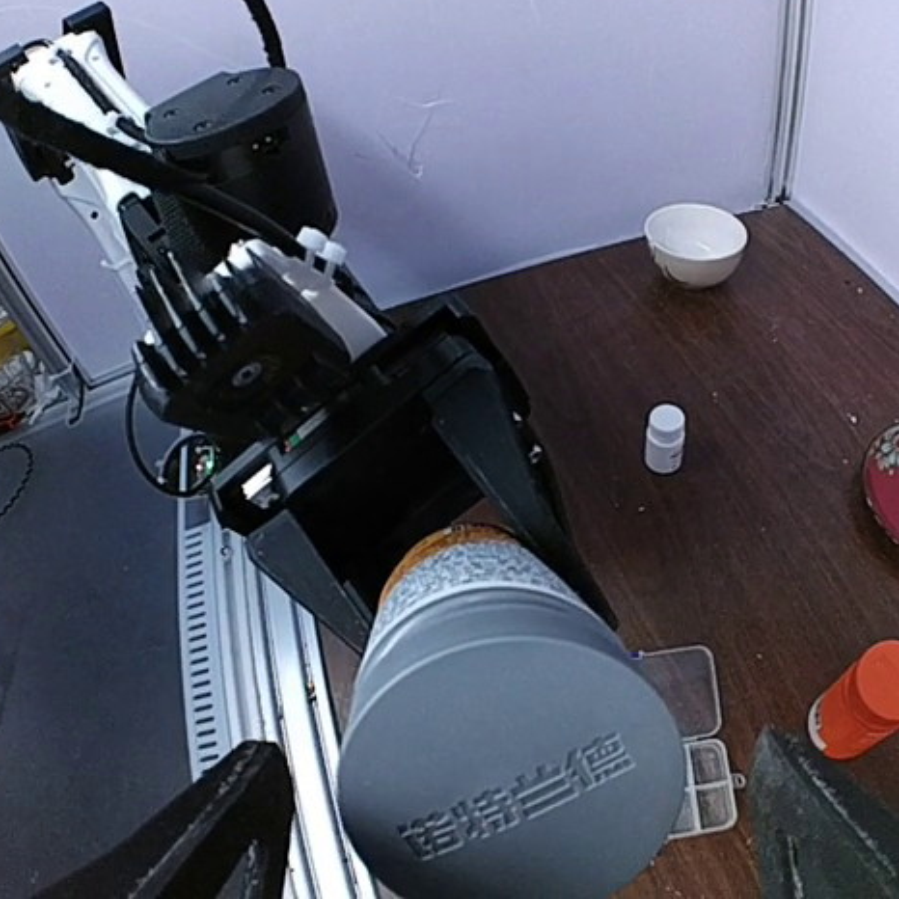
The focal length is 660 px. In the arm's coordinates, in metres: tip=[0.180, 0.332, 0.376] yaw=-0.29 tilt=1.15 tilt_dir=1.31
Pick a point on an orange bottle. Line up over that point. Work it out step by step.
Orange bottle: pixel (882, 691)
Where the gripper would land: (519, 780)
Offset right in the image ≈ 0.192 m
Offset up in the image ≈ 0.076 m
Image right, in the arm's axes = (cos(yaw), sin(yaw)) = (cos(-0.29), sin(-0.29)) = (0.958, -0.286)
Image up, in the arm's axes = (-sin(yaw), cos(yaw)) = (0.286, 0.958)
Move = offset right × image right + offset up × image up = 0.192 × (0.958, -0.286) + 0.076 × (0.286, 0.958) = (0.206, 0.018) m
Goal = tip + move = (0.180, 0.332) + (0.206, 0.018) = (0.386, 0.350) m
Distance to move = √(0.206² + 0.018²) = 0.207 m
Lined up before moving (within 0.02 m)? 0.207 ≥ 0.02, so no
